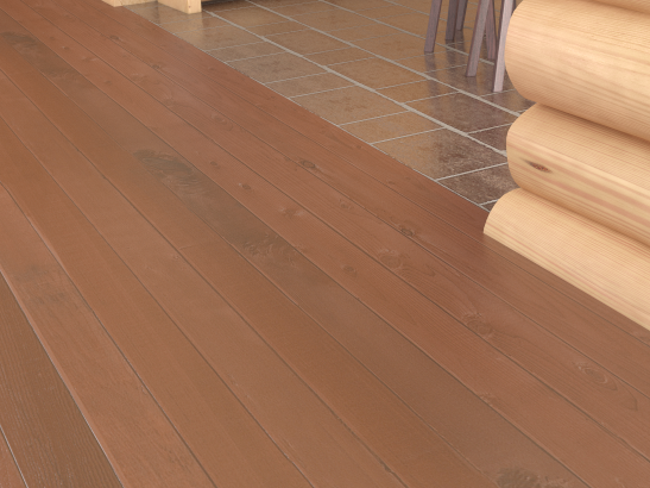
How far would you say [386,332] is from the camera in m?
3.21

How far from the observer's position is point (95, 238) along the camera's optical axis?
12.7ft

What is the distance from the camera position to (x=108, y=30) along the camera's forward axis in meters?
6.81

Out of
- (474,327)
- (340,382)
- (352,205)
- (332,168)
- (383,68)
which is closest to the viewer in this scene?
(340,382)

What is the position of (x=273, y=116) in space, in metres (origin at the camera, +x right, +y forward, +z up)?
(-0.25, 5.11, 0.62)

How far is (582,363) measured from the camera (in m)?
3.02

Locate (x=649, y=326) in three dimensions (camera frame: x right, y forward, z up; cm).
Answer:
(97, 317, -25)

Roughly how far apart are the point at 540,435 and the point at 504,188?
164cm

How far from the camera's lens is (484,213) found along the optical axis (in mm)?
3984

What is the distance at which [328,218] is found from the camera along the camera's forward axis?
3985mm

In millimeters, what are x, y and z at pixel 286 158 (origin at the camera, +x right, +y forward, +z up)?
(-165, 4572, 370)

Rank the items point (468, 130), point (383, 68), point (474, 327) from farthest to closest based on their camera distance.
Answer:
1. point (383, 68)
2. point (468, 130)
3. point (474, 327)

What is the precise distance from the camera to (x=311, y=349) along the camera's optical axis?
313 centimetres

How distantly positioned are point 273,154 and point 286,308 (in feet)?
4.63

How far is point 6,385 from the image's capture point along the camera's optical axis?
3.00m

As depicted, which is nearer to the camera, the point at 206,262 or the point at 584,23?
the point at 584,23

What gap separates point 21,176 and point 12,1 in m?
3.72

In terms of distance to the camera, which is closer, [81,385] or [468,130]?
[81,385]

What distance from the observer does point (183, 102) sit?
5.34 metres

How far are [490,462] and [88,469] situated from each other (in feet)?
3.25

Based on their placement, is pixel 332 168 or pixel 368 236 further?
pixel 332 168

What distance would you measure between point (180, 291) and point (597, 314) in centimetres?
134

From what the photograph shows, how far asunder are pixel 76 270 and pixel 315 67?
2.61 meters
